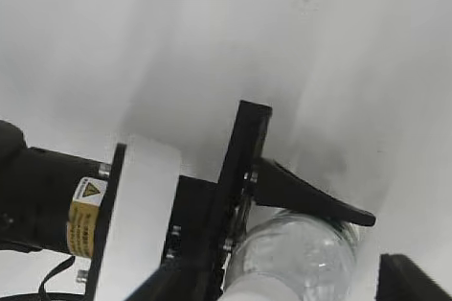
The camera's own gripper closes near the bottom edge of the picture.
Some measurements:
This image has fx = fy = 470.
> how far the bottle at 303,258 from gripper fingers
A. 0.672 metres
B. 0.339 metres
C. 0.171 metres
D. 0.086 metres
D
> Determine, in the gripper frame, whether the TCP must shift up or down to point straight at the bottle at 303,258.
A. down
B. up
A
